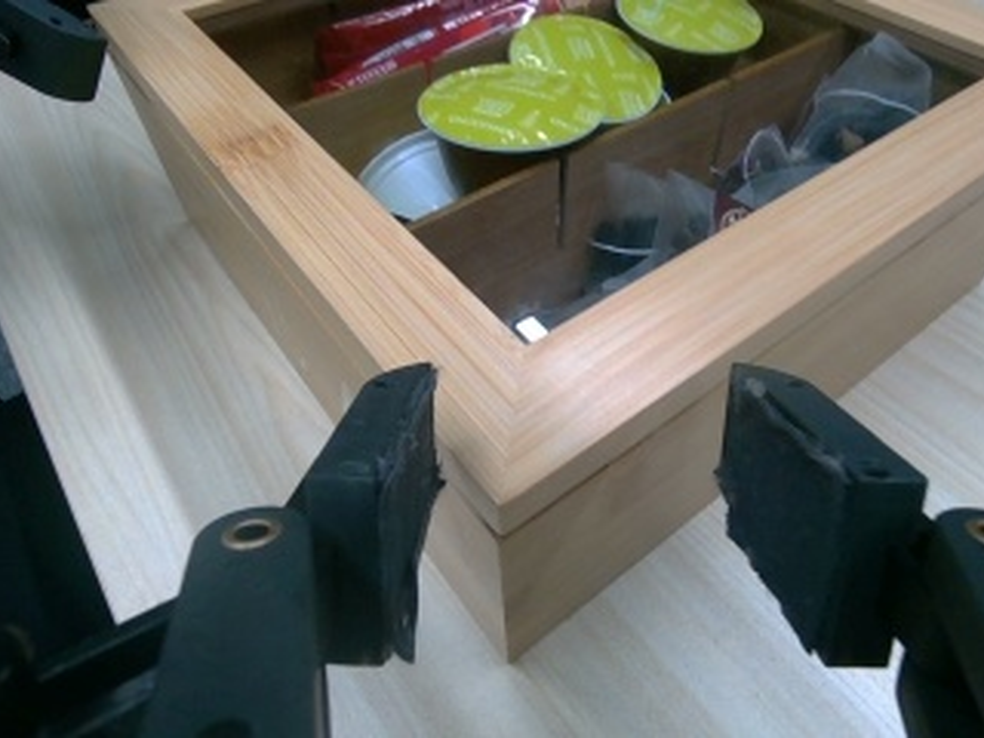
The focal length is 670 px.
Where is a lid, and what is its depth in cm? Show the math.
Pixel: (505, 109)
Opposite edges: (419, 109), (601, 109)
Apparent span = 601 − 419 = 182 px
Real span ≈ 5.1 cm
Depth = focal length × real span / apparent span = 670 × 5.1 / 182 = 18.8 cm
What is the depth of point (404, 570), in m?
0.08
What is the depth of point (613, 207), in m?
0.20
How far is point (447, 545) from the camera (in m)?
0.15
